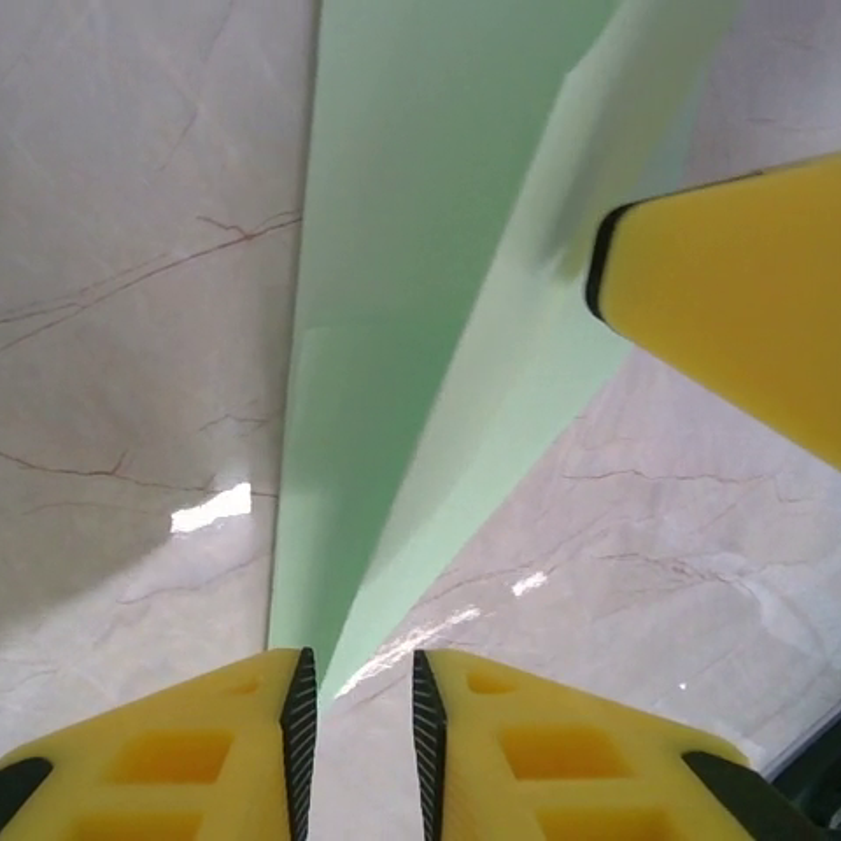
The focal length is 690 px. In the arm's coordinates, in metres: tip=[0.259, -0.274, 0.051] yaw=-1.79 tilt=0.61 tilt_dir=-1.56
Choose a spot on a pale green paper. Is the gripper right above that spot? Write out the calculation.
Pale green paper: pixel (482, 127)
Spot straight below the gripper: (251, 574)
Offset right in the picture ≈ 0.045 m
Offset up in the picture ≈ 0.073 m
Picture right, in the arm's axes = (cos(yaw), sin(yaw)) = (cos(-1.79), sin(-1.79)) = (-0.217, -0.976)
Picture up, in the arm's axes = (-sin(yaw), cos(yaw)) = (0.976, -0.217)
Move = offset right × picture right + offset up × picture up = 0.045 × (-0.217, -0.976) + 0.073 × (0.976, -0.217) = (0.061, -0.060) m
Target = tip + move = (0.259, -0.274) + (0.061, -0.060) = (0.320, -0.334) m
Length of the move = √(0.061² + (-0.060)²) = 0.086 m
Lined up (within 0.02 m)? 0.086 ≥ 0.02, so no
